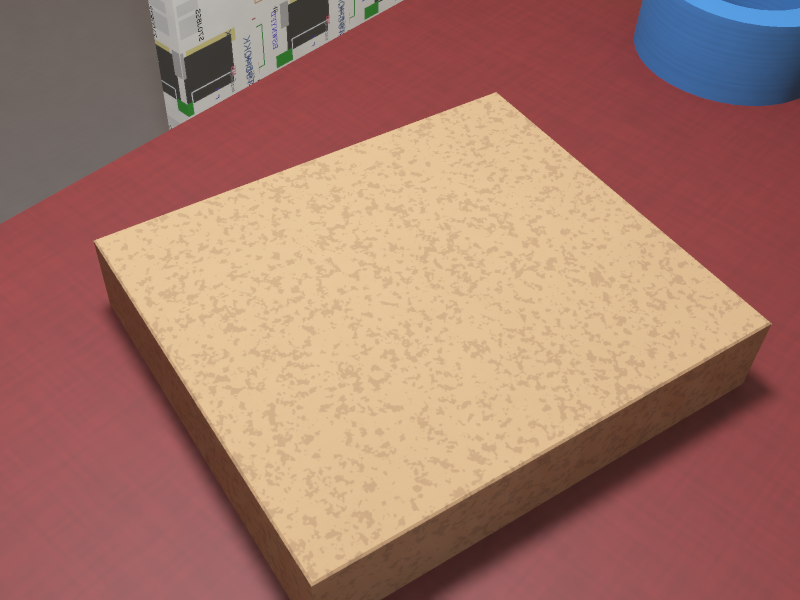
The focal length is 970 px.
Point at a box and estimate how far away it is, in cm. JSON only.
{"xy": [419, 341], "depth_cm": 34.7}
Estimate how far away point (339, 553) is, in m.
0.289
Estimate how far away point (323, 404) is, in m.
0.327
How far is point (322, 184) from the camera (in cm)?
40.4
